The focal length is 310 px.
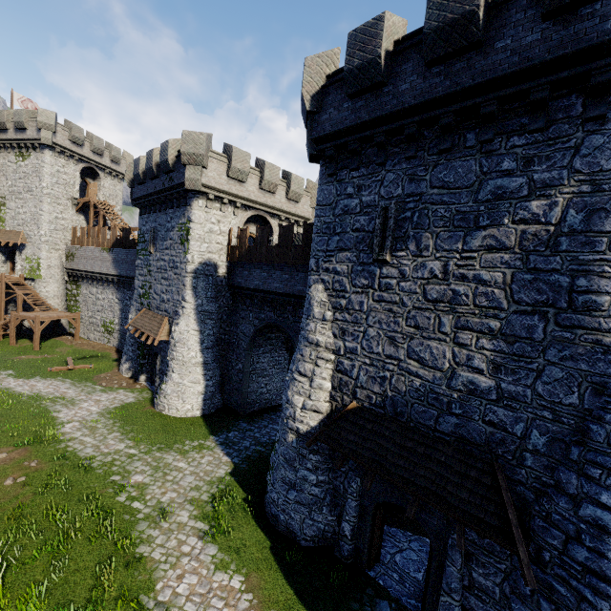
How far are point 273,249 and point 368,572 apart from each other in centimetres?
1447

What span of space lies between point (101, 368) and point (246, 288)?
646 inches

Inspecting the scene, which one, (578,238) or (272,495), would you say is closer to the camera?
(578,238)

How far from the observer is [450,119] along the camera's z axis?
8.02 metres

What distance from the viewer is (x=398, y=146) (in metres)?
9.40

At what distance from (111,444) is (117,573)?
771 cm

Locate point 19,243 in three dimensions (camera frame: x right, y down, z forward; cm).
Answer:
(-2985, -643, 3189)

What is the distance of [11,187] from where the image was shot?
3300cm

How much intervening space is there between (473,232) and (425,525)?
8.17 metres

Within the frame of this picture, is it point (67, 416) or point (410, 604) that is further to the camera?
point (67, 416)

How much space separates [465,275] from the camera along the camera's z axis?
804 centimetres

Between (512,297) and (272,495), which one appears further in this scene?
(272,495)

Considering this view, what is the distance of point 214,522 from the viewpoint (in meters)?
11.3

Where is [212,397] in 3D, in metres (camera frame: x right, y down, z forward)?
(-6.17, 6.11, 20.25)

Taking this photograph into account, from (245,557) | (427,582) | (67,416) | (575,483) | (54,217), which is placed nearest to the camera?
(575,483)

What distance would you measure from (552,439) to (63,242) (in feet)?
144

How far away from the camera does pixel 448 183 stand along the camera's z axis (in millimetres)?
8375

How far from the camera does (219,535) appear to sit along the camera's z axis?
10.6 metres

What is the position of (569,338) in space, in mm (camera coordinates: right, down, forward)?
(5697, 711, 6594)

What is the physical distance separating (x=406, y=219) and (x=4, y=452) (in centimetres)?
1954

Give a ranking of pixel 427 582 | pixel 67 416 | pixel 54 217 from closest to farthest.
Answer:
pixel 427 582
pixel 67 416
pixel 54 217

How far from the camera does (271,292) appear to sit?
58.2ft

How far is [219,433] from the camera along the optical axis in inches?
690
